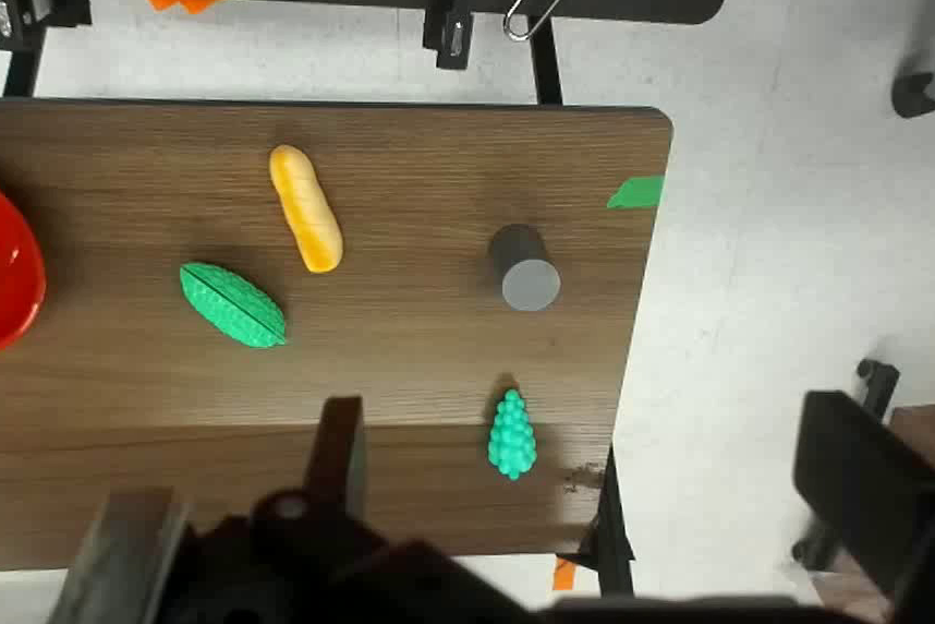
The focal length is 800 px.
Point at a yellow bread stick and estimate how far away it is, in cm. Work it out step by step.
Position in the image: (307, 213)
Endpoints: (280, 145), (331, 269)
Span in the image = √((331 - 280)² + (269 - 145)²) = 134 px
Physical span ≈ 9.9 cm
Distance = focal length × physical span / span in the image = 800 × 9.9 / 134 = 59.1 cm
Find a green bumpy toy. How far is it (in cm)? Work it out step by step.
Position in the image: (511, 431)
Endpoints: (512, 390), (512, 480)
Span in the image = 480 - 390 = 90 px
Physical span ≈ 8.2 cm
Distance = focal length × physical span / span in the image = 800 × 8.2 / 90 = 72.9 cm
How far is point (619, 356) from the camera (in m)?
0.697
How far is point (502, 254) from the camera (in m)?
0.612
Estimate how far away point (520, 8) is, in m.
0.566
